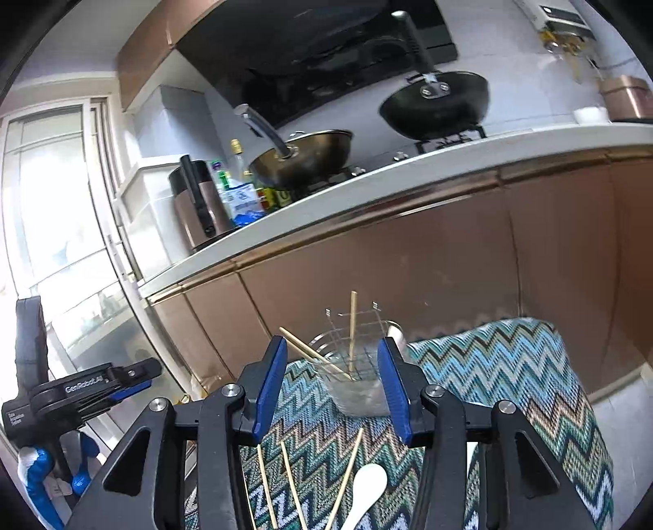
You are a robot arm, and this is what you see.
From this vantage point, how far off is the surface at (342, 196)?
407 mm
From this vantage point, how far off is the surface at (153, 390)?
841 mm
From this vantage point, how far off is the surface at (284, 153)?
549 mm
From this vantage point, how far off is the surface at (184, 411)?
70 mm
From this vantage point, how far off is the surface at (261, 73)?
668 mm
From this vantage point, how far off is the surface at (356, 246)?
444 mm
